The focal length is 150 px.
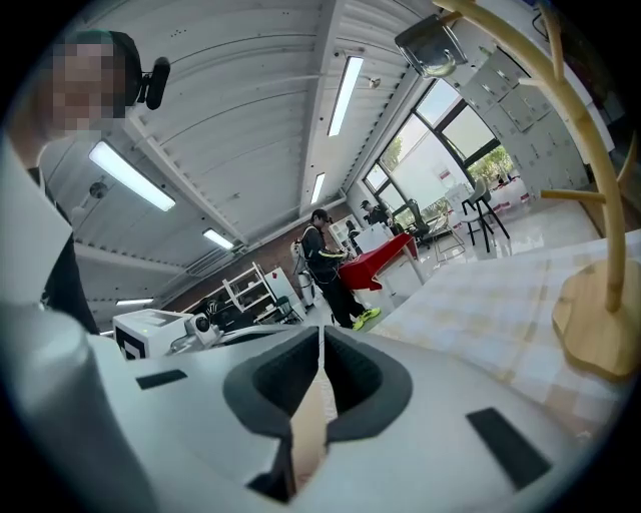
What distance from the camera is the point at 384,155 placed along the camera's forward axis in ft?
11.146

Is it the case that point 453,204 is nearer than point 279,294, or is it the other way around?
point 453,204

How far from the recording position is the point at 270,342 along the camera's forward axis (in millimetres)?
82

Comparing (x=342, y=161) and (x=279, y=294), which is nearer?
(x=342, y=161)

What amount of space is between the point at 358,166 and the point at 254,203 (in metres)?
2.964

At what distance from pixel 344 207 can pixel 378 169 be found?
1718 millimetres

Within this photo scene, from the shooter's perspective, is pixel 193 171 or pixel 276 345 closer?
pixel 276 345

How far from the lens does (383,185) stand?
12.884 feet

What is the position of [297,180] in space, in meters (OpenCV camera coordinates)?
(-0.480, -1.676, 3.275)

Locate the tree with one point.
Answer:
(607,200)

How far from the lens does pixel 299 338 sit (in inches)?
3.57

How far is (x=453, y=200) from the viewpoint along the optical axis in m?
2.008

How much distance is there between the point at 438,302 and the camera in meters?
0.268

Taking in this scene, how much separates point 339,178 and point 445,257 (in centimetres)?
359.3

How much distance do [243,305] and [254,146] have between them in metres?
3.938

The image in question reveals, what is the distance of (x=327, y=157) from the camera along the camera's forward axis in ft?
10.067

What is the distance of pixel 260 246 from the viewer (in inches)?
181.50

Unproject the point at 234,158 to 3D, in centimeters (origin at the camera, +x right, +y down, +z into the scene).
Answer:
(-122.0, -137.8, 182.5)
